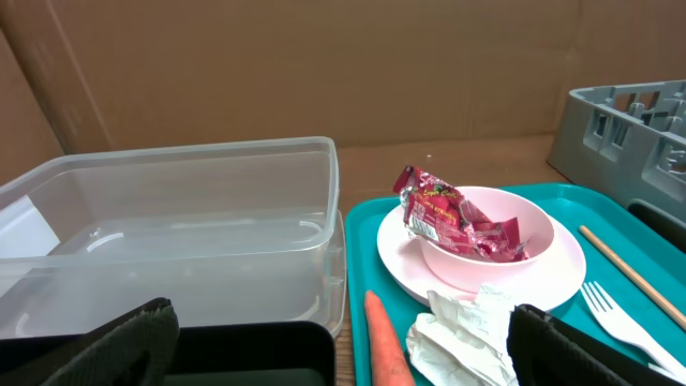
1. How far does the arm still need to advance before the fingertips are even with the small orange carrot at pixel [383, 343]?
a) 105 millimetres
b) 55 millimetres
a)
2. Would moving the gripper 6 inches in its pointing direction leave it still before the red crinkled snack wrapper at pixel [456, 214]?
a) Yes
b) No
a)
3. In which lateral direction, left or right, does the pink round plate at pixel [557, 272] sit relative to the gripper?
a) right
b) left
a)
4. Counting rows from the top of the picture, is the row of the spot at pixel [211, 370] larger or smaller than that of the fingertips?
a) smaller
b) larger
b)
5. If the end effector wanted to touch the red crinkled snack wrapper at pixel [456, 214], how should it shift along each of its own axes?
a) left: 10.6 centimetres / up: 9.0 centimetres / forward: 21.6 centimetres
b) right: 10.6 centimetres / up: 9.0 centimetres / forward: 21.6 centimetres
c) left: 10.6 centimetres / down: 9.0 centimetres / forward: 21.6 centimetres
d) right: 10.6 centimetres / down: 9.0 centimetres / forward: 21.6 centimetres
d)
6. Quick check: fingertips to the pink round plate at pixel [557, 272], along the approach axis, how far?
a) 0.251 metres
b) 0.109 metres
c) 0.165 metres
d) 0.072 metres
c)
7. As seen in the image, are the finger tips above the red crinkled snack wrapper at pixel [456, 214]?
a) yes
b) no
b)
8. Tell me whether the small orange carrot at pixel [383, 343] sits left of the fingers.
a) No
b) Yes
a)
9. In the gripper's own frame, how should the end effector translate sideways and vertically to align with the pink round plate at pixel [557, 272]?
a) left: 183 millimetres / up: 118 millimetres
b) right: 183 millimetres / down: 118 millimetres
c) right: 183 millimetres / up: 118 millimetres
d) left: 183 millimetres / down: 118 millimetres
b)
